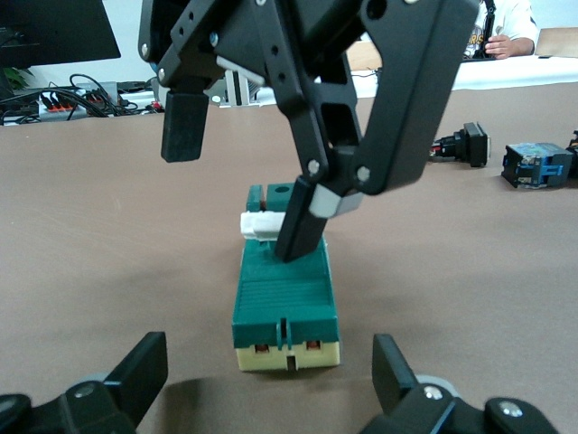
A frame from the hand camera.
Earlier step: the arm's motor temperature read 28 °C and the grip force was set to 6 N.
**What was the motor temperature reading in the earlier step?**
The motor temperature read 28 °C.

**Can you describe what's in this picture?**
A black robot arm reaches down to a green and cream block-shaped device with a white part on a brown tabletop, with black gripper fingers at the bottom edge and some electronics and a person in the background.

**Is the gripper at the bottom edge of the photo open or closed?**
It is open, with its two black fingers spread well apart.

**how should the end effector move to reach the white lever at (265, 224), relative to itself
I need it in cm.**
Left: 0.2 cm, up: 6.0 cm, forward: 0.6 cm

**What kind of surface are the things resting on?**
A plain brown tabletop.

